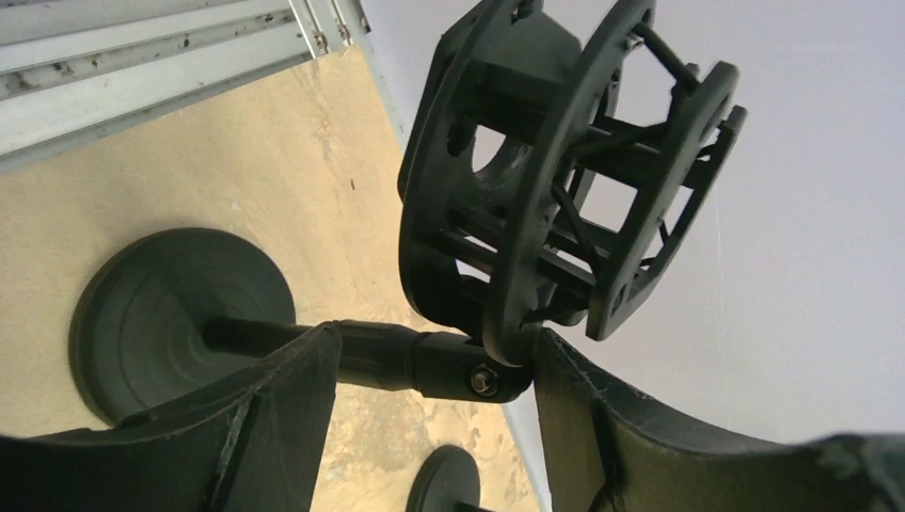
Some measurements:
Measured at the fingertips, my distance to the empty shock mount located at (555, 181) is 7.6cm.
